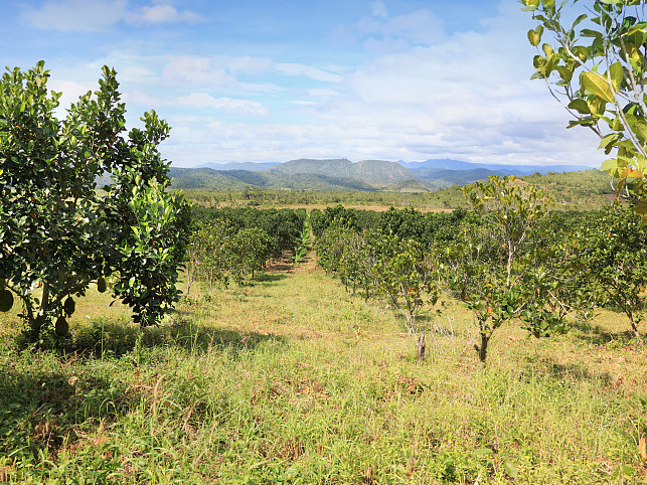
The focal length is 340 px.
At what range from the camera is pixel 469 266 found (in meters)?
8.01

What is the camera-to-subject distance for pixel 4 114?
606cm

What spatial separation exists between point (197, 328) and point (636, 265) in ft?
50.6

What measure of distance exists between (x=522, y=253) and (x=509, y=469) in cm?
659

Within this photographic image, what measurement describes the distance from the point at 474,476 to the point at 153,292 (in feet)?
21.8

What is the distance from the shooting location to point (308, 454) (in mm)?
4649

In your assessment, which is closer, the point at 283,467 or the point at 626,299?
the point at 283,467

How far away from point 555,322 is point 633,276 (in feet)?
28.3

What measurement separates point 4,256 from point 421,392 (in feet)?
26.4

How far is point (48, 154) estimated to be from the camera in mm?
6425

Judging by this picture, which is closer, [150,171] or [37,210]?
[37,210]

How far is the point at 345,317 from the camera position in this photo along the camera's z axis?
16.4 metres

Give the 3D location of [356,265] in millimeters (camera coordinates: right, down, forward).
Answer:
(2270, 1580, 24138)

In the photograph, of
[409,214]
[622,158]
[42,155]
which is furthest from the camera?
[409,214]

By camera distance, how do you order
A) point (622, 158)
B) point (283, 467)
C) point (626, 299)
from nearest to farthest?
point (622, 158)
point (283, 467)
point (626, 299)

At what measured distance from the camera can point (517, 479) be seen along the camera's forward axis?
4439 millimetres

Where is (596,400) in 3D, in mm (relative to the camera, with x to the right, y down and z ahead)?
(5090, 2967, 6680)

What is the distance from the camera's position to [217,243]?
2581 centimetres

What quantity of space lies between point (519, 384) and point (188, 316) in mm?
10983

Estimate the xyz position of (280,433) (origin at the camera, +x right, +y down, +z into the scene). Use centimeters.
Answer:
(-63, 275, 498)

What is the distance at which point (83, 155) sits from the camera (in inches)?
274

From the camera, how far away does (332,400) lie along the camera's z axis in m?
6.02

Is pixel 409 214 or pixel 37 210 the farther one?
pixel 409 214
